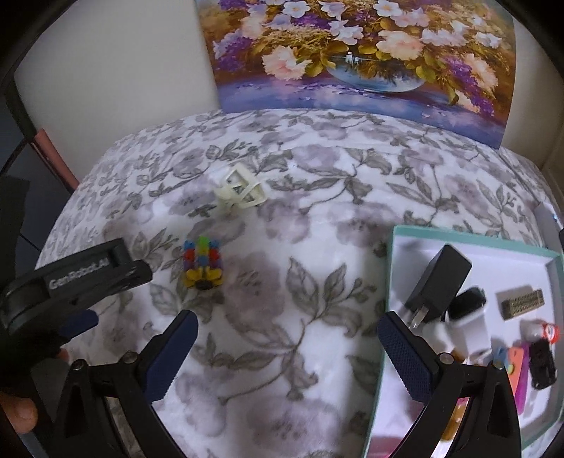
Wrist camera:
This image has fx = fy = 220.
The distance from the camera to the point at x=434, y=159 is 23.5 cm.
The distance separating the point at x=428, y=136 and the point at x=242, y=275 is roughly 35.6 cm.
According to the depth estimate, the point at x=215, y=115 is 39.6 cm from the camera.
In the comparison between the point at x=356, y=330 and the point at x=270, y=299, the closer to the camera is the point at x=356, y=330.
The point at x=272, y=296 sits 18.4 cm from the camera.
